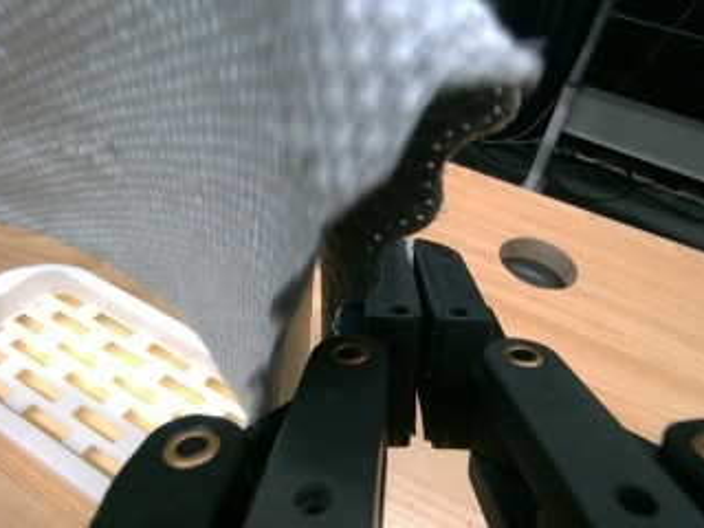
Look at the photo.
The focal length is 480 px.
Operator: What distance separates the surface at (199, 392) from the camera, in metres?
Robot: That's 0.193m.
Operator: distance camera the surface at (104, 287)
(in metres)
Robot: It's 0.219m away.
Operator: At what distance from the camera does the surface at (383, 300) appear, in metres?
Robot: 0.084m, roughly.
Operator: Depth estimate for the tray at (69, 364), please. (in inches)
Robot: I'd estimate 7.8in.
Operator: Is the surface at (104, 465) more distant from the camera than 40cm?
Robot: no
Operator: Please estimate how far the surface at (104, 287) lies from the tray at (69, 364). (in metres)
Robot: Best guess: 0.037m.
